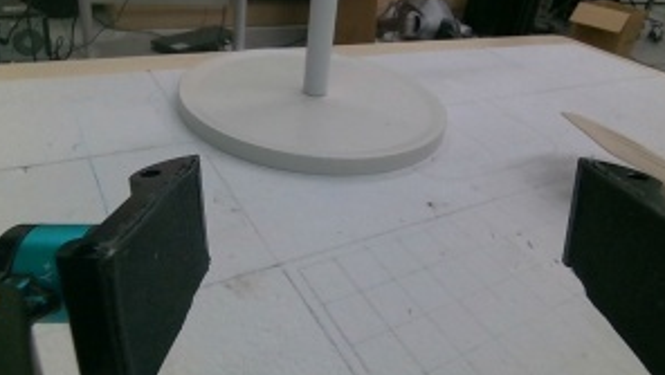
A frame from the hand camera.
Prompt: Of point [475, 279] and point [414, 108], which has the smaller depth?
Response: Closer: point [475, 279]

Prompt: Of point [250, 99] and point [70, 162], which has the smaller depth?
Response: Closer: point [70, 162]

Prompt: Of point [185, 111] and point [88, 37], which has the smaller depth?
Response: Closer: point [185, 111]

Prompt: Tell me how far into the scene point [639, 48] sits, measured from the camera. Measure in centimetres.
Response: Roughly 337.0 centimeters.

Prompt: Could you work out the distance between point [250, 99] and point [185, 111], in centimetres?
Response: Approximately 4.9 centimeters.

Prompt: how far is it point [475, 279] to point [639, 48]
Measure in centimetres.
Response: It comes to 391.5 centimeters.

